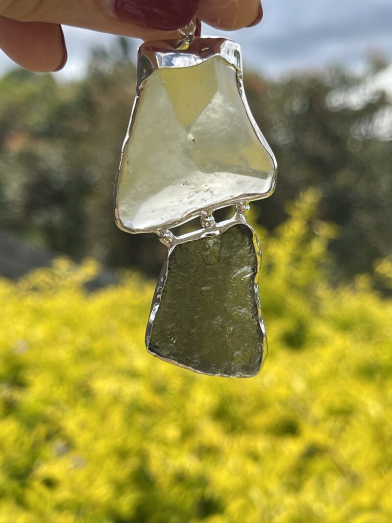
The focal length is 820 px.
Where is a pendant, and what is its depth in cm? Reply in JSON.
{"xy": [190, 184], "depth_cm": 14.3}
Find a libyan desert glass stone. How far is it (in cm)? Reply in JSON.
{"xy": [189, 148], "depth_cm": 14.2}
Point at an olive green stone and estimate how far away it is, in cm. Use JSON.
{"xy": [211, 306], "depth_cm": 15.1}
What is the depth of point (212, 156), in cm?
14.2
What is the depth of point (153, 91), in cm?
14.3
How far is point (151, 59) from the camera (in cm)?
14.2
